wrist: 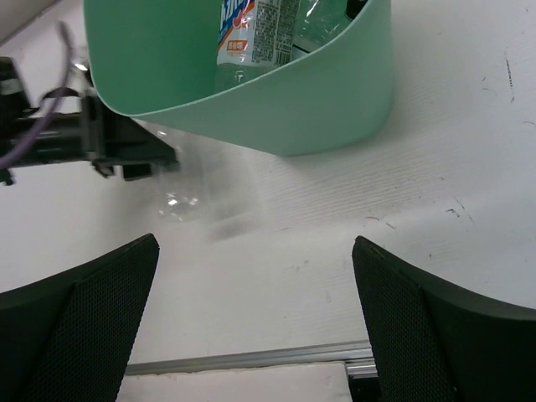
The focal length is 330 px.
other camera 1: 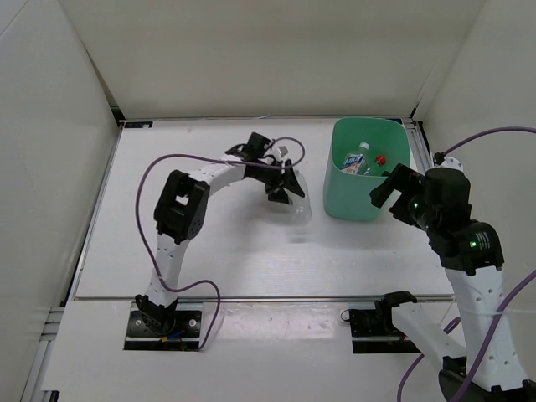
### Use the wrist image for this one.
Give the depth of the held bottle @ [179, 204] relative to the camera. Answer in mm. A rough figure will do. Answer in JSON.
{"answer_mm": 513}

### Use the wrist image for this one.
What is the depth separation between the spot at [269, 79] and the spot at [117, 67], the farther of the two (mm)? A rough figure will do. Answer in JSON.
{"answer_mm": 78}

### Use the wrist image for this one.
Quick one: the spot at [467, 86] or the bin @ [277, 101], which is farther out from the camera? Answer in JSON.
{"answer": "spot at [467, 86]"}

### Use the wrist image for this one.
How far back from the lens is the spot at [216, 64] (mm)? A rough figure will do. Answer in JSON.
{"answer_mm": 346}

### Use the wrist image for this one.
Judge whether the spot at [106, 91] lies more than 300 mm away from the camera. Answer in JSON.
{"answer": false}

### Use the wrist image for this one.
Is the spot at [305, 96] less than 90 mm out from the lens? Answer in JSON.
{"answer": false}

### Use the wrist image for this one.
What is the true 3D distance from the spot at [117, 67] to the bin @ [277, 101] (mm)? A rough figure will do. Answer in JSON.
{"answer_mm": 138}

